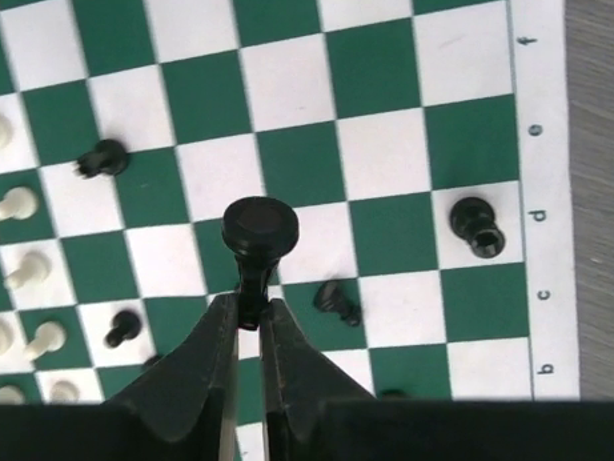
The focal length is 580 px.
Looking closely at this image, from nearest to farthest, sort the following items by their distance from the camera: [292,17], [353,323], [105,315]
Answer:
[292,17]
[353,323]
[105,315]

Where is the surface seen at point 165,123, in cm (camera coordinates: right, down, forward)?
(-6.6, -5.0, 26.2)

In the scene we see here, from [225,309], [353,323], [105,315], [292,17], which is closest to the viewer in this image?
[225,309]

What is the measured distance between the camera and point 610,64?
240mm

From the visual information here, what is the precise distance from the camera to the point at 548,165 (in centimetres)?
25.2

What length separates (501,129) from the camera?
0.250 meters

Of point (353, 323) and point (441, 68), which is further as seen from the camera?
point (353, 323)

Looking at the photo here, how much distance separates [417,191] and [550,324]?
8.7cm

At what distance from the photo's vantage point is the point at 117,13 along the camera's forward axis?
25.1cm

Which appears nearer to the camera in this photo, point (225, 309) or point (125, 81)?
point (225, 309)

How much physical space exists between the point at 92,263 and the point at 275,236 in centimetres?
19.0

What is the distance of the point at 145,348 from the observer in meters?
0.298

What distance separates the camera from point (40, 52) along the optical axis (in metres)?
0.259

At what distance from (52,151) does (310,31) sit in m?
0.136

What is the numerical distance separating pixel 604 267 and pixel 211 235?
17.7 cm

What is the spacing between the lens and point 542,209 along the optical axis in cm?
25.7

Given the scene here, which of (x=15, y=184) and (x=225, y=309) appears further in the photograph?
(x=15, y=184)

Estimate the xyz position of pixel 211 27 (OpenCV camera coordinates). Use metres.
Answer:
(-0.042, -0.089, 0.249)

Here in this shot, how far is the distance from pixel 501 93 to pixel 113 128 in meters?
0.173

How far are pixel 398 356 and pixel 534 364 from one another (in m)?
0.062

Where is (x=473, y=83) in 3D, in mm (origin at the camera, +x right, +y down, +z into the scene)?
(68, -61, 246)

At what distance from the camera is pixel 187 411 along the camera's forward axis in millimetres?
73

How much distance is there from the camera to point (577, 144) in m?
0.250
